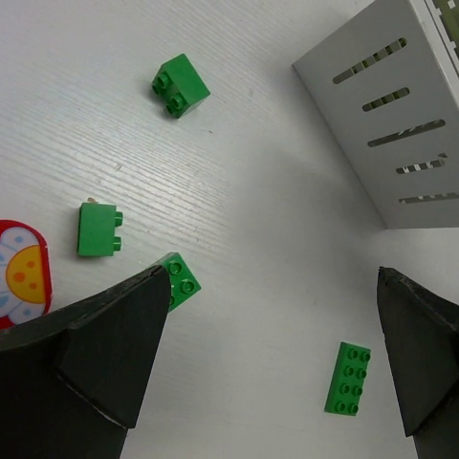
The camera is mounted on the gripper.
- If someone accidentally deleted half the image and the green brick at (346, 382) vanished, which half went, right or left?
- right
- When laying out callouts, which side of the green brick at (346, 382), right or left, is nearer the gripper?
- left
